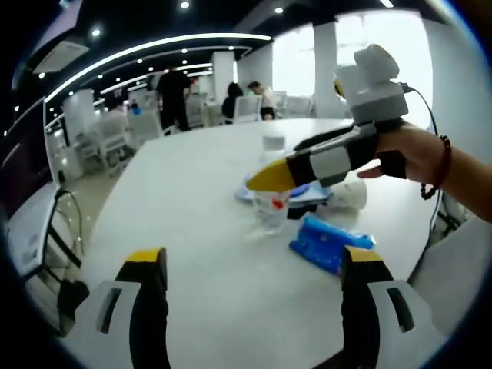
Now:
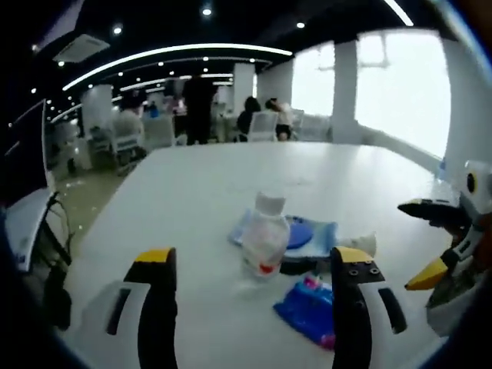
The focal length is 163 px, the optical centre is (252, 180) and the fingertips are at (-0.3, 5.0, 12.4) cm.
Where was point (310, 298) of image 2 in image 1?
[319, 231]
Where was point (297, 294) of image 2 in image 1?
[307, 228]
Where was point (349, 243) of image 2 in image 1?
[343, 188]
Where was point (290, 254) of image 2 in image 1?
[294, 200]
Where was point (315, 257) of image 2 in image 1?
[315, 199]
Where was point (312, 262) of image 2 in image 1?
[313, 205]
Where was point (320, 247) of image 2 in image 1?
[317, 193]
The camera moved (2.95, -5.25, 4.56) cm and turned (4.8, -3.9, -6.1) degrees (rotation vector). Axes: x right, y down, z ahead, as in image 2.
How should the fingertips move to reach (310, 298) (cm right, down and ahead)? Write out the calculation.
In image 1: (319, 231)
Lens distortion: too large to triangulate
Depth: about 17.2 cm
Right of the camera: about 8.0 cm
Down from the camera: about 16.4 cm
Offset = (right, down, depth) - fingertips = (8.0, 16.4, 17.2) - (-0.3, 5.0, 12.4) = (8.3, 11.4, 4.8) cm
Between the fingers? no
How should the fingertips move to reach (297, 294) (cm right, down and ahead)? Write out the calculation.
In image 1: (307, 228)
Lens distortion: too large to triangulate
Depth: about 18.4 cm
Right of the camera: about 6.4 cm
Down from the camera: about 16.1 cm
Offset = (right, down, depth) - fingertips = (6.4, 16.1, 18.4) - (-0.3, 5.0, 12.4) = (6.7, 11.1, 6.0) cm
Between the fingers? no
